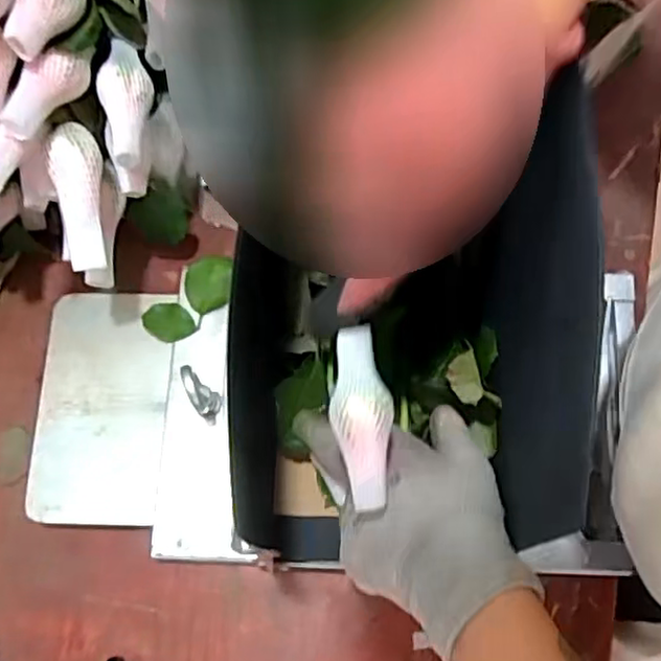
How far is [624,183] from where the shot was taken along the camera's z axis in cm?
56.9

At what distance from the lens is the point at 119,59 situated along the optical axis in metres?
0.456

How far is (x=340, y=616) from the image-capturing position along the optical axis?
0.455 m

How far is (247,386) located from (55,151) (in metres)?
0.183

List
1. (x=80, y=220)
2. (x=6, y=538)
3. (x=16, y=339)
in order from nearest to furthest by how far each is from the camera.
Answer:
1. (x=80, y=220)
2. (x=6, y=538)
3. (x=16, y=339)

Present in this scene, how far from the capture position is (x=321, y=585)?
46.3cm

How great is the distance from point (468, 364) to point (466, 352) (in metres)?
0.010

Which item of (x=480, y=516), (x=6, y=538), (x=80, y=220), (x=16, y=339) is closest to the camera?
(x=480, y=516)

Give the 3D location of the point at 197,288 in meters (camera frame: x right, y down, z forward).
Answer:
(-0.099, -0.029, 0.534)

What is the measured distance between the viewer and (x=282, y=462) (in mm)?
469

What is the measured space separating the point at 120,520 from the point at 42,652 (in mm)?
107

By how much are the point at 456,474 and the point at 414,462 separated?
0.023m

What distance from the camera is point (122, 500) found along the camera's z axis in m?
0.480

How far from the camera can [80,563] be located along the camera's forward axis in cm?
48.4

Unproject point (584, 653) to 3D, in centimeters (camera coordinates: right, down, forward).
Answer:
(17.1, 21.7, 43.0)

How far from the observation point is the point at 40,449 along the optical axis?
0.500 m

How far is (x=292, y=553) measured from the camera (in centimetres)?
44.8

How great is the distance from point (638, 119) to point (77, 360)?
49.9 cm

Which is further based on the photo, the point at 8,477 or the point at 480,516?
the point at 8,477

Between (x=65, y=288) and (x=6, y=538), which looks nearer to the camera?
(x=6, y=538)

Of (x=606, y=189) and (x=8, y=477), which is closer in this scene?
(x=8, y=477)

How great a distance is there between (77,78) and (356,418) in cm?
27.5

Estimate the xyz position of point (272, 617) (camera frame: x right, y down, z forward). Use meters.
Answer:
(-0.040, 0.200, 0.459)
